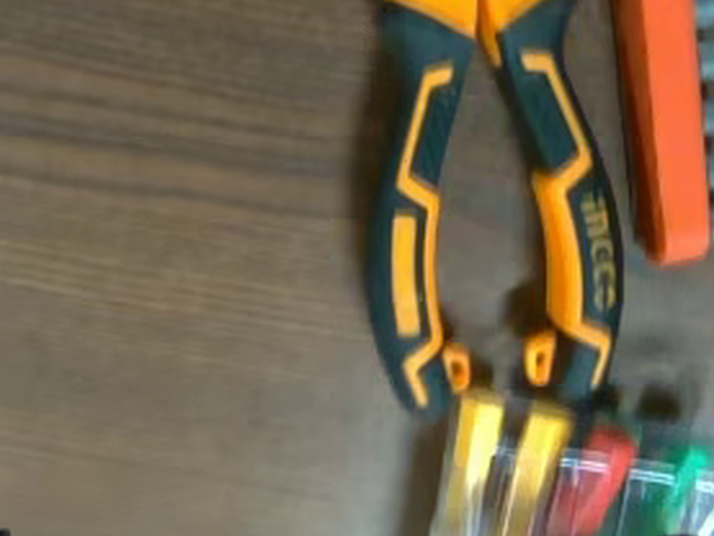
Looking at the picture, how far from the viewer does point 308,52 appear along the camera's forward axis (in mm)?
197

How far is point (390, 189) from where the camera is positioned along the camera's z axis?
0.609 ft

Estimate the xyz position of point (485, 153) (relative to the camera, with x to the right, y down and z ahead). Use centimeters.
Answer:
(3.1, -2.8, 20.4)

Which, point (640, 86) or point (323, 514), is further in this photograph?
point (323, 514)

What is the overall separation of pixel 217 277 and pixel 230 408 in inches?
1.40

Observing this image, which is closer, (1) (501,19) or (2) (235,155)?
(1) (501,19)

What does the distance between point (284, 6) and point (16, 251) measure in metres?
0.09

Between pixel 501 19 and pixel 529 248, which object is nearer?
pixel 501 19

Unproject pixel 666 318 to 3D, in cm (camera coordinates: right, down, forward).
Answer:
(7.8, 1.3, 21.4)

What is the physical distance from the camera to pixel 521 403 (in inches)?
8.24

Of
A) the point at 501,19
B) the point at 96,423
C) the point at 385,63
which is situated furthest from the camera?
the point at 96,423

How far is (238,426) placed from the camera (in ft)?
0.72

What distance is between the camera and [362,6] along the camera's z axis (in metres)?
0.20

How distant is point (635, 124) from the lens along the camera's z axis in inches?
7.66

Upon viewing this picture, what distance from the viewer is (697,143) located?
7.35 inches

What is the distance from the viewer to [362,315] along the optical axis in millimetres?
213

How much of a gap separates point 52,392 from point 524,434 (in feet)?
0.40

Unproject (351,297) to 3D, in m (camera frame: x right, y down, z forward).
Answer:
(-0.001, 0.007, 0.211)

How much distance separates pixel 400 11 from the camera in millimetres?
178

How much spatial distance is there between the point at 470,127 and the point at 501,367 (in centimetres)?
6.2

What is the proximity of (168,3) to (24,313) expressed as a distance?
0.09 m

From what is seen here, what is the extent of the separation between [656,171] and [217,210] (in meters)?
0.10

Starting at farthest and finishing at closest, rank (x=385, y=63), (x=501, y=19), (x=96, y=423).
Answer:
(x=96, y=423), (x=385, y=63), (x=501, y=19)
